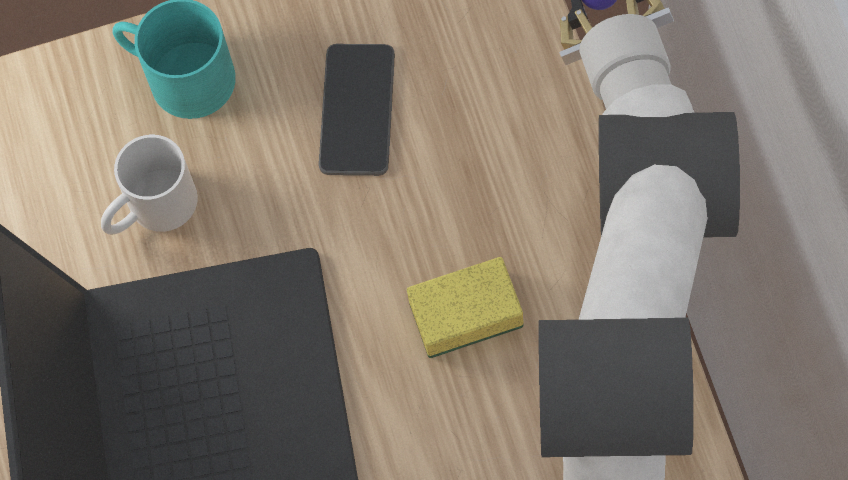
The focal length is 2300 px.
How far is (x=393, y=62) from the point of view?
235.6cm

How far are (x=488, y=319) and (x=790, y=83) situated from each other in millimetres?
364

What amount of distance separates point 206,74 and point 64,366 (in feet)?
1.09

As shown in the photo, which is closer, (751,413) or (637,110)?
(637,110)

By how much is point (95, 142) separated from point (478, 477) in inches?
20.94

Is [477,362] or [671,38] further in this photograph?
[671,38]

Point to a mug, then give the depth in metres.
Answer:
[152,186], 2.323 metres

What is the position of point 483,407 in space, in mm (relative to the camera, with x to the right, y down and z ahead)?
(57, 162, 2215)

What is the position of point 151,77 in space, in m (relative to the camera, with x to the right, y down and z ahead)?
(-0.272, -0.162, 2.290)

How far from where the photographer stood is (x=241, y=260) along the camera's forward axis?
2.28 meters

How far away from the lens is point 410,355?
224.0cm

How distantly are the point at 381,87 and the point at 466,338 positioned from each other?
0.960 ft

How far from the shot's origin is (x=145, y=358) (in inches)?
88.30

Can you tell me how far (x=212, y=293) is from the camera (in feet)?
7.43

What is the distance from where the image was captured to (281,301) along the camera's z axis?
7.407 ft

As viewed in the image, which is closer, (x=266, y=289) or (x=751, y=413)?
(x=266, y=289)

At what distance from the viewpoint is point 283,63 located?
2.37m

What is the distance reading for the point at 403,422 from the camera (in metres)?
2.21
